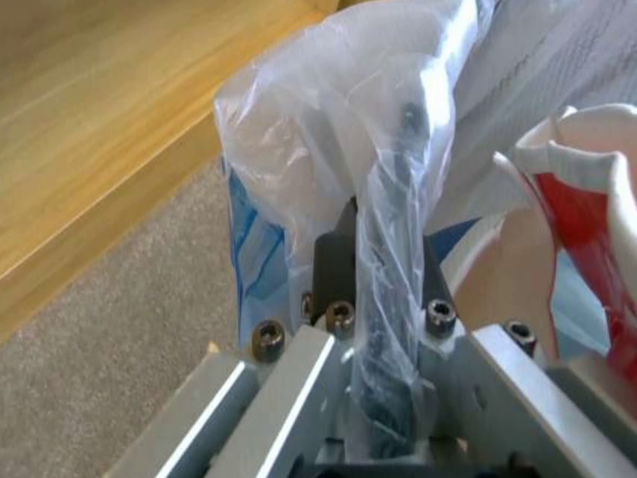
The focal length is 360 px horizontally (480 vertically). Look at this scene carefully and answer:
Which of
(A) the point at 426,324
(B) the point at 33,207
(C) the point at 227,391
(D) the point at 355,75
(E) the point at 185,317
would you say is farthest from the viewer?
(E) the point at 185,317

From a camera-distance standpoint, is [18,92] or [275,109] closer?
[275,109]

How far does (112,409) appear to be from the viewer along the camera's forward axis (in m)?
0.40

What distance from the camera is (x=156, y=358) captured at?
421mm

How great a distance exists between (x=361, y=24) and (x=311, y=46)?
0.067 feet

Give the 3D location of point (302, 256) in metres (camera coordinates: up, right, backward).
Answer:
(-0.005, -0.006, -0.133)

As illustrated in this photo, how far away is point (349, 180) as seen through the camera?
126 mm

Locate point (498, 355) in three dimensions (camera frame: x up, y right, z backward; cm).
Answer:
(-2.0, 4.0, -8.0)

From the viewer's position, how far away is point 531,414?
0.224 feet

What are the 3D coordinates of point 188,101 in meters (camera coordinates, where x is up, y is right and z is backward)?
(0.127, -0.161, -0.449)

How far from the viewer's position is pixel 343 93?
0.13m

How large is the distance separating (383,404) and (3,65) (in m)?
0.51

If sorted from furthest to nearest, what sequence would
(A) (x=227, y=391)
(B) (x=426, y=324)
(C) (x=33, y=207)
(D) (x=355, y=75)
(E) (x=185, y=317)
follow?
(E) (x=185, y=317) > (C) (x=33, y=207) > (D) (x=355, y=75) > (B) (x=426, y=324) > (A) (x=227, y=391)

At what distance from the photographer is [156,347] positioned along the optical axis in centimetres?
42.5

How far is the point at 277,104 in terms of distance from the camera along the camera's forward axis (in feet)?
0.46

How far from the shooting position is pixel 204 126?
461mm

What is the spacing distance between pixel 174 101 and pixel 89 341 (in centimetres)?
22.7

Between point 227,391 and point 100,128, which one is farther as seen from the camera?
point 100,128

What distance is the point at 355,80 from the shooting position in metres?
0.13

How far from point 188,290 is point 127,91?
19.0cm

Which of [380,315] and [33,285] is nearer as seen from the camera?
[380,315]

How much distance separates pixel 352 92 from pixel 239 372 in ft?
0.27

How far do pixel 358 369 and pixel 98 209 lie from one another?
381 mm
